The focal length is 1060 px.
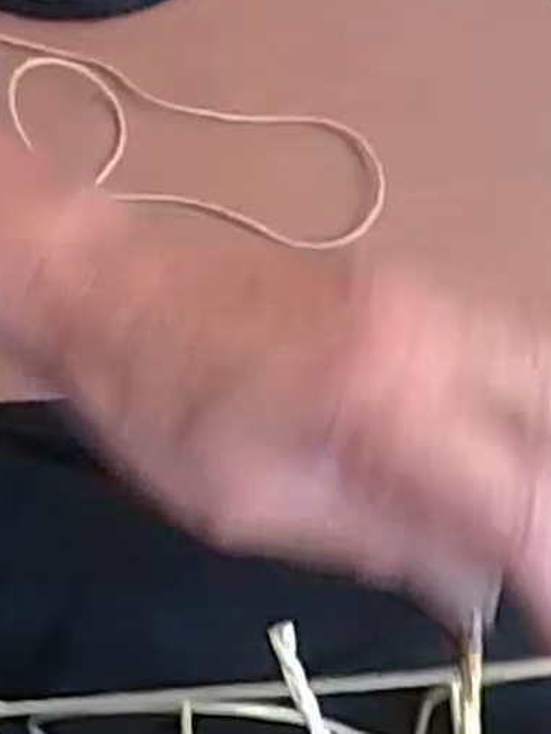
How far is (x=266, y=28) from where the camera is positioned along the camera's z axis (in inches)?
43.17

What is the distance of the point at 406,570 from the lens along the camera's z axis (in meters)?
0.270

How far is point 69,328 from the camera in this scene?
27.0 centimetres

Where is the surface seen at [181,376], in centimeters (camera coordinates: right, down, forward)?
(-2.3, 0.2, 26.1)

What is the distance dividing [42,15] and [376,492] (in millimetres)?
947

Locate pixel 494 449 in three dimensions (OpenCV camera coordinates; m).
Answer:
(0.051, 0.019, 0.257)

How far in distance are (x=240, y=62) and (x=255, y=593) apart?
2.694 feet

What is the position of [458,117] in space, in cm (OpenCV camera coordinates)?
(18.6, -25.8, 109.8)

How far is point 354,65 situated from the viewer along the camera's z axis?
1.101 meters

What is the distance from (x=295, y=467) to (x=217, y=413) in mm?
23

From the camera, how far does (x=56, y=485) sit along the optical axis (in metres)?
0.400

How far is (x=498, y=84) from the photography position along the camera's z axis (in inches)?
42.64

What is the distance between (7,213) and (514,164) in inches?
35.75

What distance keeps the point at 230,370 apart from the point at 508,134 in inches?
36.04

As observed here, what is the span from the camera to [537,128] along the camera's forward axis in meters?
1.097

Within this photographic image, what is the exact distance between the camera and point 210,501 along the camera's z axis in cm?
26.8

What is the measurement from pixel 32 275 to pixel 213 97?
2.821 ft

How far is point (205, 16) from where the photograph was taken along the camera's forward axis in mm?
1094
